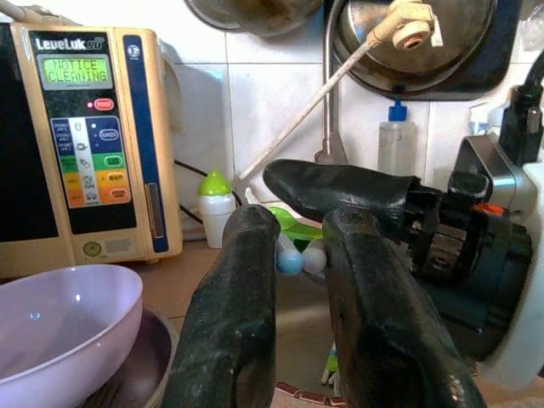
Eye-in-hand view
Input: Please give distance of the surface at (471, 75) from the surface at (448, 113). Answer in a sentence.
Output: The straight-line distance between the surface at (471, 75) and the surface at (448, 113) is 8.5 centimetres.
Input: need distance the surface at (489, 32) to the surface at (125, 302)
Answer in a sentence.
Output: The 3D distance between the surface at (489, 32) and the surface at (125, 302) comes to 71.2 centimetres.
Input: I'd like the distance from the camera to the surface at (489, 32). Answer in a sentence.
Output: The distance from the camera to the surface at (489, 32) is 60.7 centimetres.
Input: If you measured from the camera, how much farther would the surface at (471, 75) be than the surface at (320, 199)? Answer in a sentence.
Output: The range offset of the surface at (471, 75) beyond the surface at (320, 199) is 48.7 centimetres.
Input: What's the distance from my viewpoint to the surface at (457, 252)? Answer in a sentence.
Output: Looking through the camera, the surface at (457, 252) is about 11.1 centimetres away.
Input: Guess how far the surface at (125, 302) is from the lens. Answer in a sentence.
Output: In camera coordinates, the surface at (125, 302) has a depth of 28.8 centimetres.
